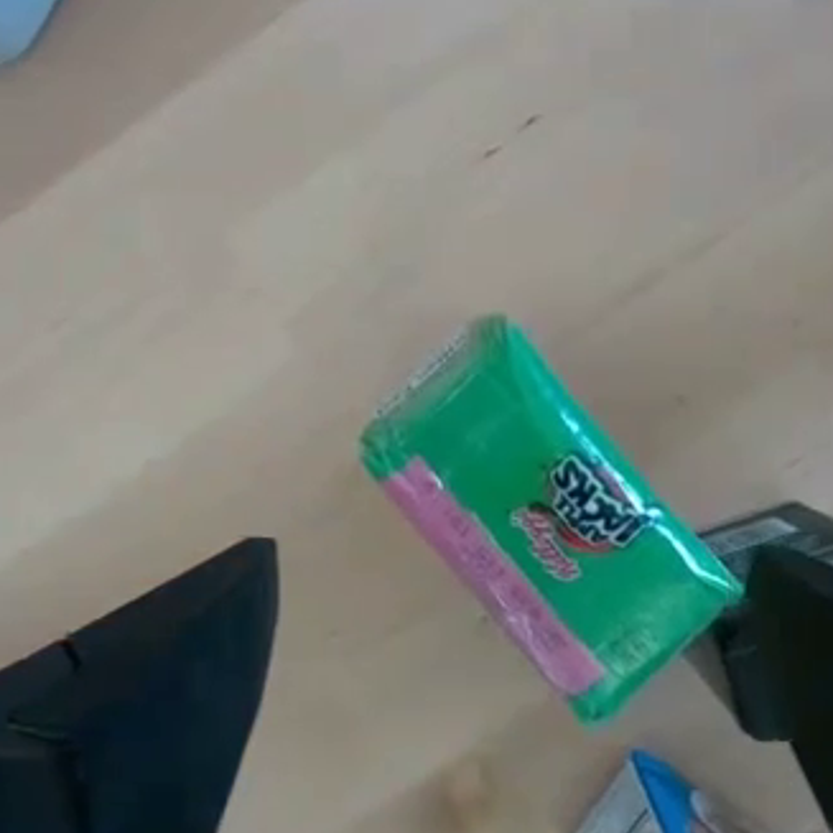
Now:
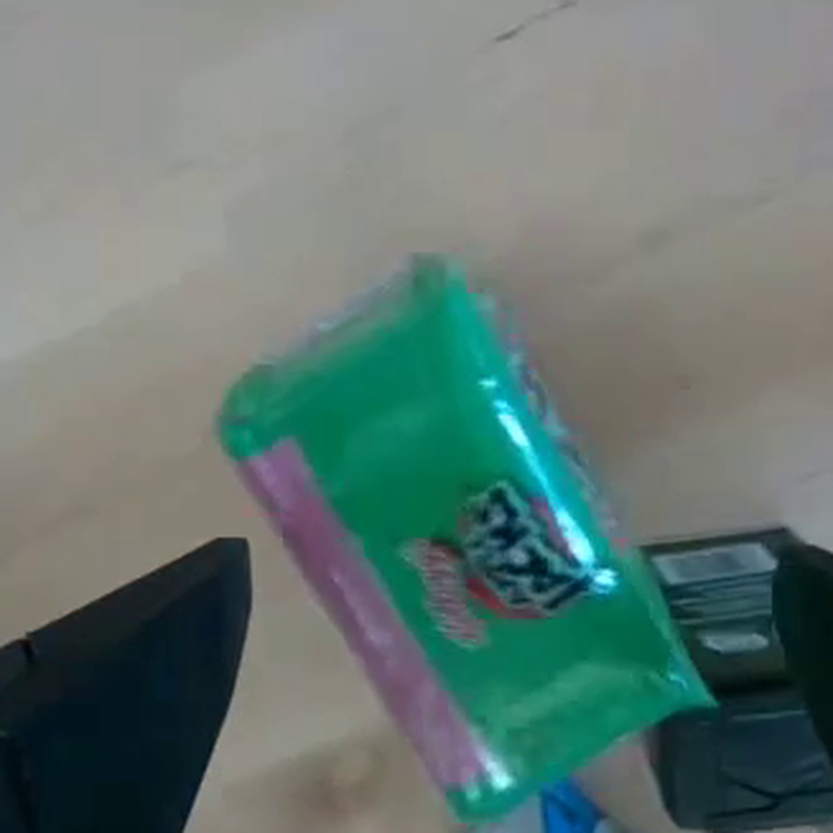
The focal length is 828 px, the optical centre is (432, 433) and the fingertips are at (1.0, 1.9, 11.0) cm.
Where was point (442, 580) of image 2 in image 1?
[542, 534]
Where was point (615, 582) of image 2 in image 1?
[662, 515]
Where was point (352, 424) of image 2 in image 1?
[459, 436]
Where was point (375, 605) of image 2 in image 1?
[497, 562]
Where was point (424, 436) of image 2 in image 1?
[510, 434]
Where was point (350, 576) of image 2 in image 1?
[475, 545]
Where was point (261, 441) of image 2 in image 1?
[396, 463]
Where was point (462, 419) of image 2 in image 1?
[534, 417]
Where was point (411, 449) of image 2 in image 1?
[503, 445]
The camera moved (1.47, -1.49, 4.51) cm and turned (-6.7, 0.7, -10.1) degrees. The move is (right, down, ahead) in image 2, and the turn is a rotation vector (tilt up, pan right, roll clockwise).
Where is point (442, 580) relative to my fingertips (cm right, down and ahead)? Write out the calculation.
Same point in image 1: (542, 534)
Lens distortion: small
Corrected for the turn = (542, 534) rotated by (6.7, -0.7, 10.1) degrees = (520, 454)
Disparity in y = 454 - 580 = -126 px
Pixels from centre = 454 - 433 = 21 px
Depth = (focal length * move down - pixels from centre * move ahead) / disparity = (828 * (-1.49) - 21 * 4.51) / (-126) = (-1233.72 - 94.71) / (-126) = -1328.43 / (-126) = 10.5 cm
Right of the camera = (x - centre x) * depth / focal length = (442 - 432) * 10.5 / 828 = 0.1 cm
Down from the camera = (y - centre y) * depth / focal length = (580 - 433) * 10.5 / 828 = 1.9 cm
From the fingertips = (right, down, depth) - fingertips = (0.1, 1.9, 10.5) - (1.0, 1.9, 11.0) = (-0.9, 0.0, -0.5) cm
Between the fingers? yes
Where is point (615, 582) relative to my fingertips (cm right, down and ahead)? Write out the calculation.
Same point in image 1: (662, 515)
Lens distortion: small
Corrected for the turn = (662, 515) rotated by (6.7, -0.7, 10.1) degrees = (640, 456)
Disparity in y = 456 - 582 = -126 px
Pixels from centre = 456 - 433 = 23 px
Depth = (focal length * move down - pixels from centre * move ahead) / disparity = (828 * (-1.49) - 23 * 4.51) / (-126) = (-1233.72 - 103.73) / (-126) = -1337.45 / (-126) = 10.6 cm
Right of the camera = (x - centre x) * depth / focal length = (615 - 432) * 10.6 / 828 = 2.3 cm
Down from the camera = (y - centre y) * depth / focal length = (582 - 433) * 10.6 / 828 = 1.9 cm
From the fingertips = (right, down, depth) - fingertips = (2.3, 1.9, 10.6) - (1.0, 1.9, 11.0) = (1.3, 0.0, -0.4) cm
Between the fingers? yes
